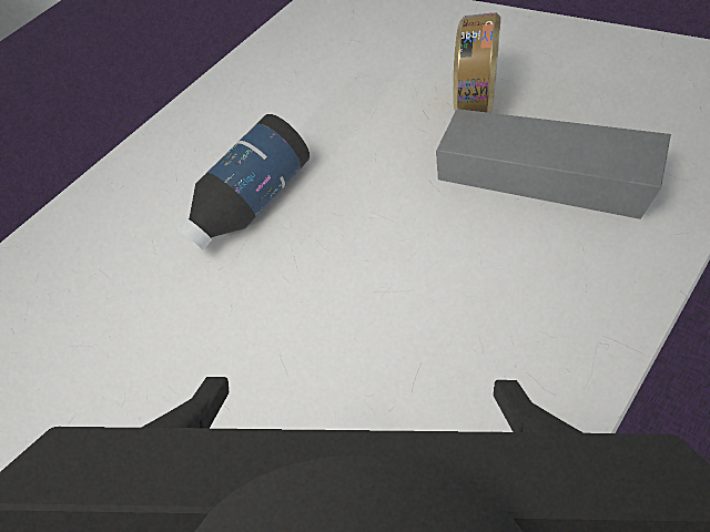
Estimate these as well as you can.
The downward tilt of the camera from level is 57°.
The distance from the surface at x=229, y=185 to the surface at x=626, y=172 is 31.4 centimeters.
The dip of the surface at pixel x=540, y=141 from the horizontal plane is 0°.
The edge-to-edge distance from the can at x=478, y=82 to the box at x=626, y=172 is 0.8 centimeters.
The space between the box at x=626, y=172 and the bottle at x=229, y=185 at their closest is 12.8 centimeters.
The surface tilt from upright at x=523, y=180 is 0°.
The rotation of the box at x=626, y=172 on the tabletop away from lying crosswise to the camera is 26°.
